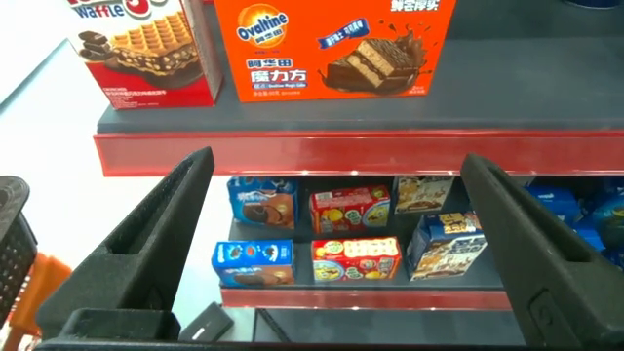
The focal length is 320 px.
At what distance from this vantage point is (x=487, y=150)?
26.8 centimetres

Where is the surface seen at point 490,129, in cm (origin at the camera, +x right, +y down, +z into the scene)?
(15.1, -4.3, 26.5)

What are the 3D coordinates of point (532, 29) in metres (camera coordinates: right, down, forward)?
(0.255, -0.171, 0.361)

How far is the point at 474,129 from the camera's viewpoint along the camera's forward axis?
0.266 m

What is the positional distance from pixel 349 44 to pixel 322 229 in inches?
16.83

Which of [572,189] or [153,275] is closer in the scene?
[153,275]

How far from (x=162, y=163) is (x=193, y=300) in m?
0.901

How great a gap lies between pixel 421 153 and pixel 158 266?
0.757ft

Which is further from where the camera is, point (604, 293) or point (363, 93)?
point (363, 93)

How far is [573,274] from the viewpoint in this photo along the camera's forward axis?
7.5 cm

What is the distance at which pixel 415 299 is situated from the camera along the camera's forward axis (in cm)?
57.9

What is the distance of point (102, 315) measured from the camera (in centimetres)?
6.5

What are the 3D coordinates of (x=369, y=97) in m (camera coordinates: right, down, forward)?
(0.054, -0.073, 0.283)

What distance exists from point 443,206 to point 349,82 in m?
0.465

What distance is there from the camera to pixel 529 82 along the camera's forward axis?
0.299 m

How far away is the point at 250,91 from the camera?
0.904 feet

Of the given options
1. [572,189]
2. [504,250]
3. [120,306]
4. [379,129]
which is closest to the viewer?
[120,306]

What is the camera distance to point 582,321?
7.0 cm

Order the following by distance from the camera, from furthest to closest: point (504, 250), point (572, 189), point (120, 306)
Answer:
point (572, 189) → point (504, 250) → point (120, 306)

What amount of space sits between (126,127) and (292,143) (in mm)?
145

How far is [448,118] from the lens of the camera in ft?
0.875

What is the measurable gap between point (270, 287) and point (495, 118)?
450 millimetres
